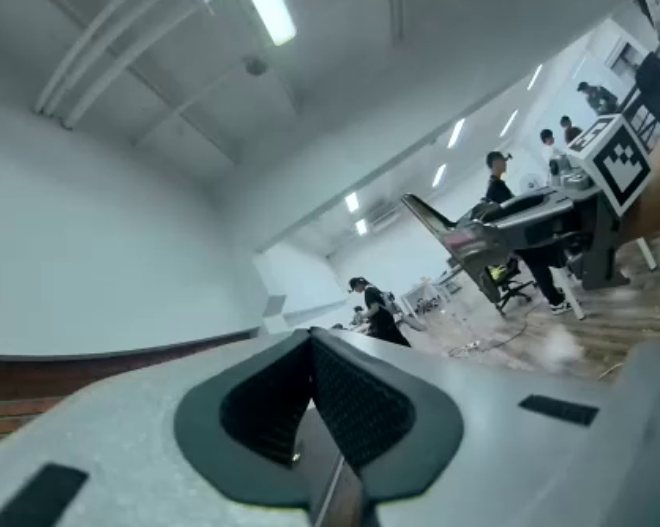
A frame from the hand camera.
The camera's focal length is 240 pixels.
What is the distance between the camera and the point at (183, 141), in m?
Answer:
1.778 m
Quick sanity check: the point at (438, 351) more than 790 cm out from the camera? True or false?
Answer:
false
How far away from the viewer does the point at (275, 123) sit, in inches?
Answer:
94.6 in
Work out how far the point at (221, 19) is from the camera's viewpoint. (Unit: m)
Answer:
1.076 m
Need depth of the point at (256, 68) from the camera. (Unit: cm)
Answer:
132.0 cm
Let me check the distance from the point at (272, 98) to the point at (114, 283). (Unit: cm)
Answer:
223.0 cm
